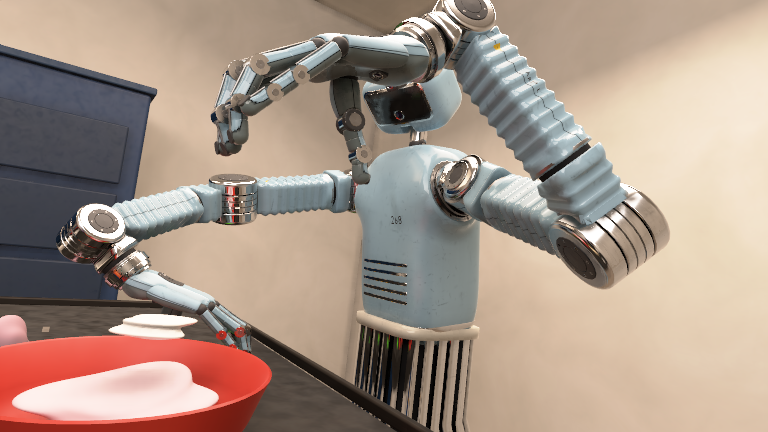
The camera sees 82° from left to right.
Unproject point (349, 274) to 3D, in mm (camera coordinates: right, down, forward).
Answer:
(-227, 384, 2892)

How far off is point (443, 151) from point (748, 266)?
3.445 feet

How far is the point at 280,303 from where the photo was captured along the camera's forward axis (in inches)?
102.91

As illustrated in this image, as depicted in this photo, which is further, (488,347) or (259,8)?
(259,8)

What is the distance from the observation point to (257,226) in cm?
253.6

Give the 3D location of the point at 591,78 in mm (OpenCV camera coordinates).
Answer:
(828, -549, 1755)

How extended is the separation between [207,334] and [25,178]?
1046 mm

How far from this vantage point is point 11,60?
1525 millimetres

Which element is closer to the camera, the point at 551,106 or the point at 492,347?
the point at 551,106

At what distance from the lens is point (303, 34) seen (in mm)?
2710

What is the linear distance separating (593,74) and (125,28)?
2170 mm

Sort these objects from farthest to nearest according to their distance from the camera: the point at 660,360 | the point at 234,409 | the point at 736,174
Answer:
the point at 660,360 → the point at 736,174 → the point at 234,409

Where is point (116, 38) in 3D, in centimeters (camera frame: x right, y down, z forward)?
(-129.8, -86.2, 213.6)

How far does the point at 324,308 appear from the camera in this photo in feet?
9.132

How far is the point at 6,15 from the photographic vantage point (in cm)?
189.9

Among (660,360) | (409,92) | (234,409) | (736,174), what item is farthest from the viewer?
(660,360)

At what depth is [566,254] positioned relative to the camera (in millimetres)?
502

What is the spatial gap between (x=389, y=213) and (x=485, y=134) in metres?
1.430

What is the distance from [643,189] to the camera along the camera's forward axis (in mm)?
1532

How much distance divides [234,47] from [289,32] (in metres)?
0.367

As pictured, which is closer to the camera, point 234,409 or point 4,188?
point 234,409

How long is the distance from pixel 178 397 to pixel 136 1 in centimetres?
237.4

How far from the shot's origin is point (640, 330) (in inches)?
57.98
